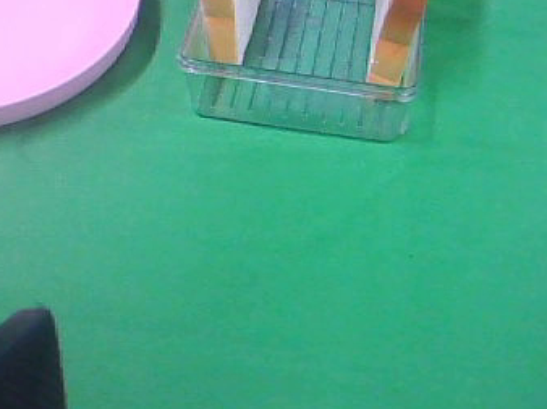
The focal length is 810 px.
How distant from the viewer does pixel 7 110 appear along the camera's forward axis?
43.7 cm

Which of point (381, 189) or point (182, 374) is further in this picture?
point (381, 189)

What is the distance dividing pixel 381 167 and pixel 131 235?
14.0 centimetres

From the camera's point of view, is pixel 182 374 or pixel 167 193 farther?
pixel 167 193

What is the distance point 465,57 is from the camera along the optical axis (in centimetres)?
50.4

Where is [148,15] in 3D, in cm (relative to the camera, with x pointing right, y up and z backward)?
(-8.1, 12.2, -51.6)

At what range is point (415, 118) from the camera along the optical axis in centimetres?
47.2

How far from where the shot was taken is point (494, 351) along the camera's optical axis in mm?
386

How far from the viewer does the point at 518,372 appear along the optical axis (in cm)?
38.0

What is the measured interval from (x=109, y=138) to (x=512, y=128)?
9.15 inches

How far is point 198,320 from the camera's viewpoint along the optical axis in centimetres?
39.1

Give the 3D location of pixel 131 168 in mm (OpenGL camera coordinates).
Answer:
(-77, 20, -443)

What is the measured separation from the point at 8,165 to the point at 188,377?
0.521 ft

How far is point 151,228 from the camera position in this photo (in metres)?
0.42

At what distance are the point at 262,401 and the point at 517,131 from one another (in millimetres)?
220

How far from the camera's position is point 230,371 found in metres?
0.38

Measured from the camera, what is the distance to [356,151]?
1.493 feet

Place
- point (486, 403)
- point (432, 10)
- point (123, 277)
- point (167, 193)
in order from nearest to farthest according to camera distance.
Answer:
point (486, 403) → point (123, 277) → point (167, 193) → point (432, 10)

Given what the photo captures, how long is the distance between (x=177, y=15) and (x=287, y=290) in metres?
0.21

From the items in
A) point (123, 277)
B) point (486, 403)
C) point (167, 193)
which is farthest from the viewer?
point (167, 193)

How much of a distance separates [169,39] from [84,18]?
5.2cm

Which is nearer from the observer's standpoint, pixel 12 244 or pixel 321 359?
pixel 321 359

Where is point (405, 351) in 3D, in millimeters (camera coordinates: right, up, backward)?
(62, -69, -384)
